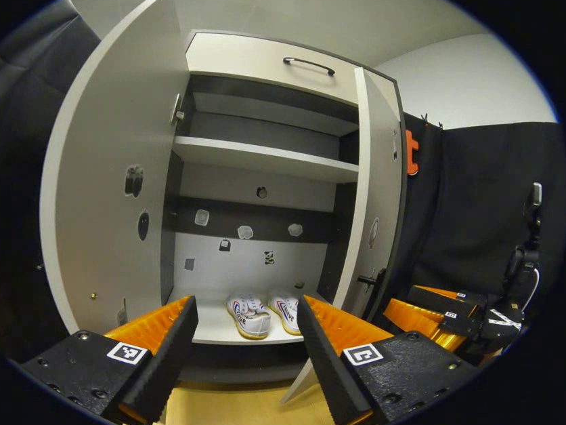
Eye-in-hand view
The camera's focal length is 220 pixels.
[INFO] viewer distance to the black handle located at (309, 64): 0.371 meters.
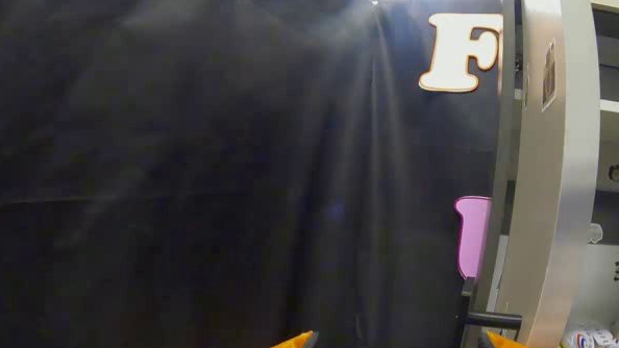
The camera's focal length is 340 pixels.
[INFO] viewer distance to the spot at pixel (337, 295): 0.801 meters.
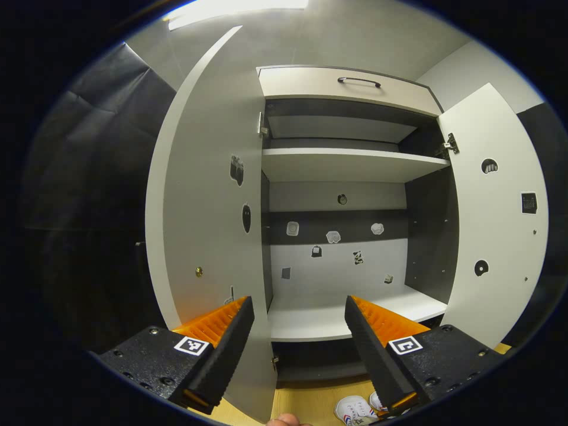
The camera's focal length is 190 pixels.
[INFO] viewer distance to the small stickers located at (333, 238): 0.570 meters.
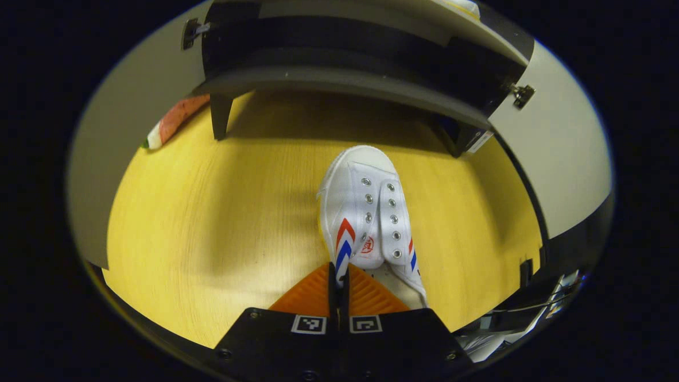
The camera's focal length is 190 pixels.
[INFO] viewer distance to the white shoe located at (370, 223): 0.150 meters.
